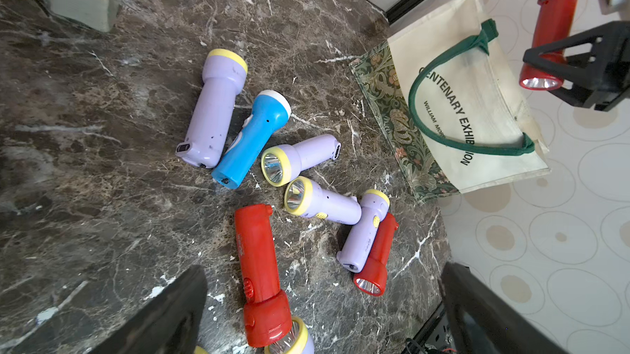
Prompt: As a shutter curtain closes across the frame starting from the left, which is hidden last, the red flashlight located at (372, 278) or the blue flashlight located at (271, 110)?
[1] the blue flashlight
[2] the red flashlight
Response: 2

Prompt: Nudging the red flashlight located at (372, 278) sideways with fingers on its left side in the camera's view: away from the gripper or toward the gripper?
[1] away from the gripper
[2] toward the gripper
Response: 1

Prompt: When the gripper slides sideways to push the blue flashlight located at (271, 110), which side of the gripper leads, right or left, from the camera's view?
[1] right
[2] left
Response: 2

Prompt: Turning the photo 90 degrees so its left edge becomes the bottom, would the lilac flashlight located at (224, 73) be below or above the gripper?
[1] below
[2] above
Response: 1

